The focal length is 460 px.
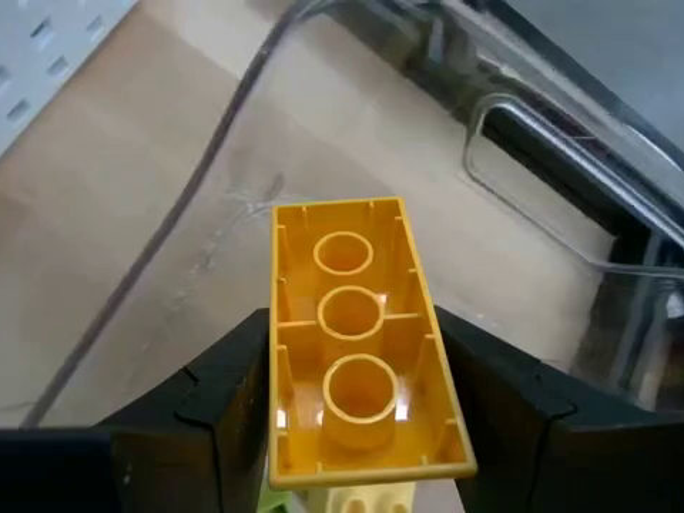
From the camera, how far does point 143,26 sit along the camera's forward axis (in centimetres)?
17.9

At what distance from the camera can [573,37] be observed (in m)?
0.258

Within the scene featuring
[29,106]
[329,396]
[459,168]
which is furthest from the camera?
[459,168]

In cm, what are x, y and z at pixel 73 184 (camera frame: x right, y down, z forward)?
(-9.6, -2.6, 16.0)

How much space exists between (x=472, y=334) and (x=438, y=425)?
0.74 inches

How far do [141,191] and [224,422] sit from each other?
0.422ft

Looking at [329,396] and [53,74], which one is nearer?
[329,396]

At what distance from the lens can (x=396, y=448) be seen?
8.3 cm

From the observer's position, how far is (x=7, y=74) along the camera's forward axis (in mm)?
128

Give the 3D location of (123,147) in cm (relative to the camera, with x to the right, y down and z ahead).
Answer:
(-8.2, -4.1, 16.8)

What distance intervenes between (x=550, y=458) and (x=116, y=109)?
17.6cm

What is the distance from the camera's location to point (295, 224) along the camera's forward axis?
0.365ft

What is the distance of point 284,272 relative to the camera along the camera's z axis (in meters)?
0.107

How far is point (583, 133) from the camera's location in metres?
0.240

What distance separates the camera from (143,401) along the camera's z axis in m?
0.063

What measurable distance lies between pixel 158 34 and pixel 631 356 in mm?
247

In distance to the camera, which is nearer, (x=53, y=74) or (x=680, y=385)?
(x=53, y=74)

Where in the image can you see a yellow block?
[356,335]
